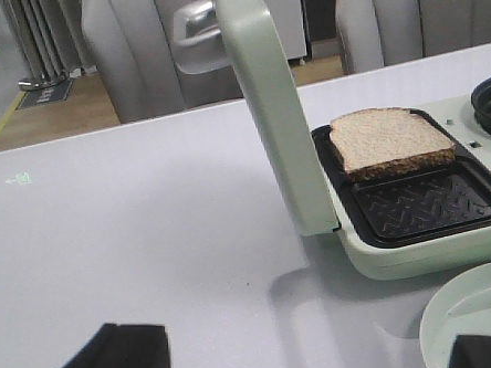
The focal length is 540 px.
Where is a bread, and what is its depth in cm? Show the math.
Location: (378, 143)
Edge pixels: (334, 149), (441, 133)
Size in the image = sqrt((441 - 334)^2 + (149 - 133)^2) = 108 px
Actual size ≈ 10.6 cm
Depth = focal length * actual size / size in the image = 540 * 10.6 / 108 = 53.0 cm
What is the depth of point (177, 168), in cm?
72.3
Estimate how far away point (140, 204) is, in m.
0.656
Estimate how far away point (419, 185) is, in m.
0.499
